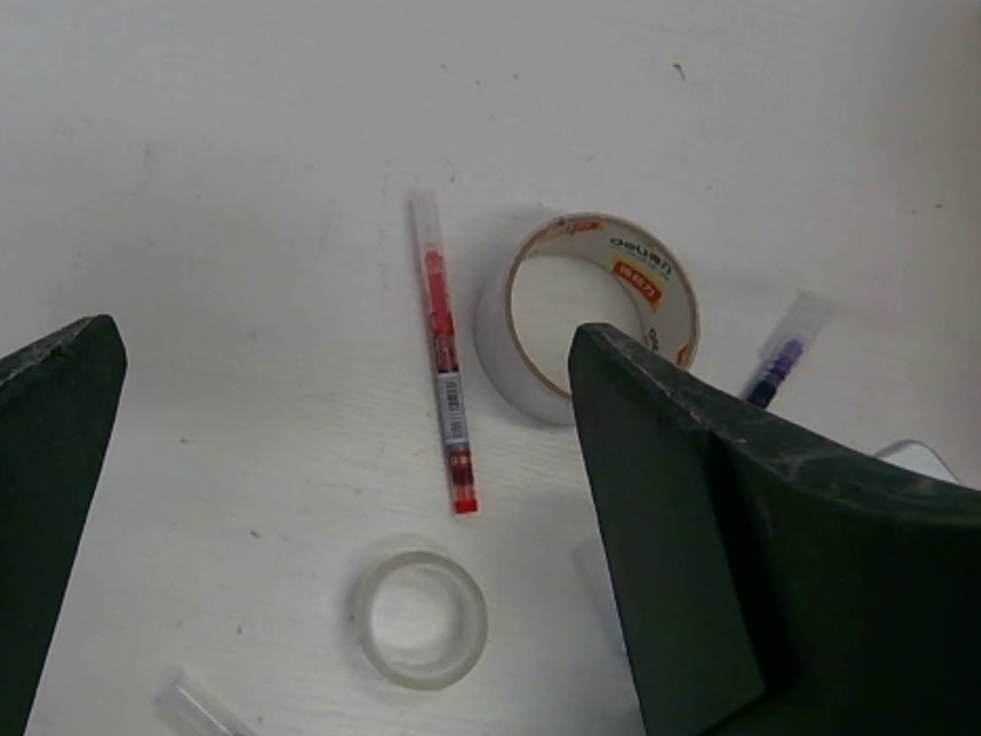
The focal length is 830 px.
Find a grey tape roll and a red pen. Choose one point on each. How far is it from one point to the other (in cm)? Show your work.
Grey tape roll: at (604, 240), depth: about 36.2 cm
Red pen: at (422, 202), depth: about 38.0 cm
Offset across the image: about 8.1 cm
Depth offset = 38.0 - 36.2 = 1.8 cm
Straight-line distance = sqrt(offset across the image^2 + depth offset^2) = sqrt(8.1^2 + 1.8^2) = 8.3 cm
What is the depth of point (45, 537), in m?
0.117
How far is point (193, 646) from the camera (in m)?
0.315
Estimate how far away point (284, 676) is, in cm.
31.6
